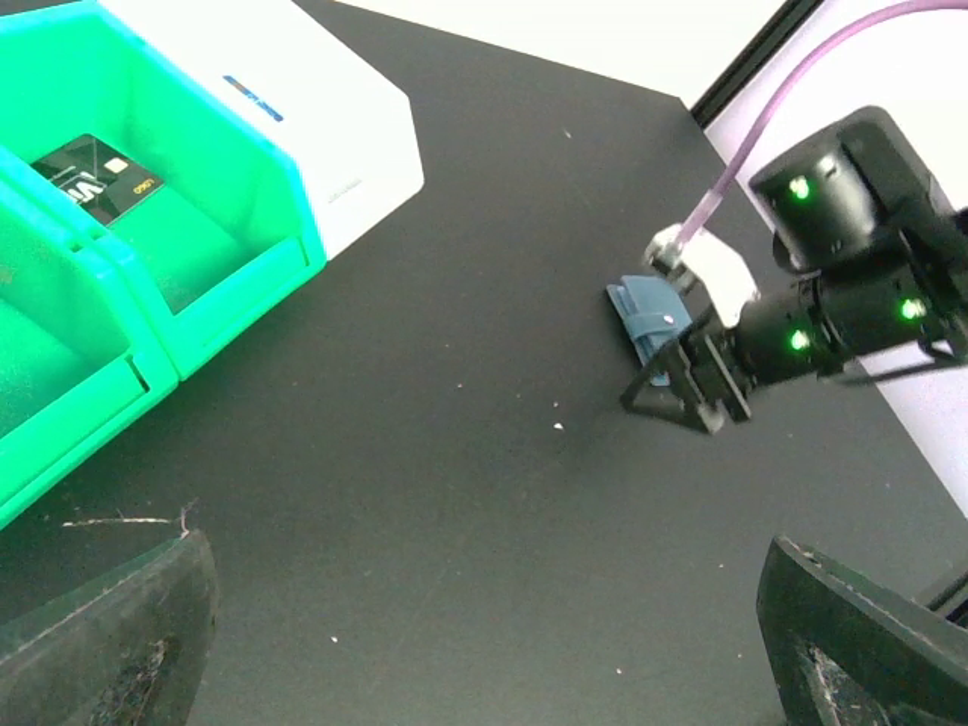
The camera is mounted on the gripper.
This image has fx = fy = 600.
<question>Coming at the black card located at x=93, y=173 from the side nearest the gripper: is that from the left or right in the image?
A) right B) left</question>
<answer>A</answer>
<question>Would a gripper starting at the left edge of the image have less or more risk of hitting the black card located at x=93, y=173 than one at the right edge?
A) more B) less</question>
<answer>A</answer>
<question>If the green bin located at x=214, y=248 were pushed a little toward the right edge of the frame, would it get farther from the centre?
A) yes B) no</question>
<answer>B</answer>
